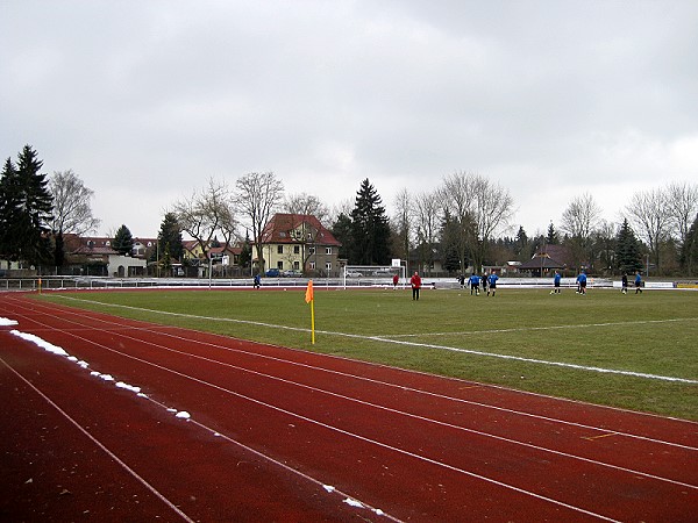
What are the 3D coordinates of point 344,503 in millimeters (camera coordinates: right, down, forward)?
(-35, 2080, 5043)

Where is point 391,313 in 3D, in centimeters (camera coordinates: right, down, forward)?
(198, 241, 2742)

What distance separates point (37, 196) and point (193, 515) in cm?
7755

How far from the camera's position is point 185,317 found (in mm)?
24562

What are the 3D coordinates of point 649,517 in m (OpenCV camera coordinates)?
(2.42, 2.07, 4.74)

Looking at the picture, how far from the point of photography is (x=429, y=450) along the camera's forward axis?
653 cm

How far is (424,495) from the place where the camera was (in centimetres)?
521

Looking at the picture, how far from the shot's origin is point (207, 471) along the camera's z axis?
5863 millimetres

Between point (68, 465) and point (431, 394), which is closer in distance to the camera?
point (68, 465)

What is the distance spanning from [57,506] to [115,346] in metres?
11.0

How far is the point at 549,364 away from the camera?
12.3 metres

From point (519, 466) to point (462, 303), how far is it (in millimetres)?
29493

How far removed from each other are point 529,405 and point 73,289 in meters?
53.1

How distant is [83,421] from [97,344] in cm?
877

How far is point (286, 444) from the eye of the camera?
6738mm

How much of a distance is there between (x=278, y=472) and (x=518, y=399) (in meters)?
4.76

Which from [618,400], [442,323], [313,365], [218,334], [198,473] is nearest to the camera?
[198,473]

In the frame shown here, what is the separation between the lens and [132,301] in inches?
1454

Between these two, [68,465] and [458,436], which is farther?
[458,436]

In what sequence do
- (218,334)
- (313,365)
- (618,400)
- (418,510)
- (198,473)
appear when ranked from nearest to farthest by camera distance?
(418,510) < (198,473) < (618,400) < (313,365) < (218,334)

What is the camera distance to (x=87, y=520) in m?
4.70

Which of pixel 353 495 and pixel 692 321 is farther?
pixel 692 321

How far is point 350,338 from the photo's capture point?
1708cm
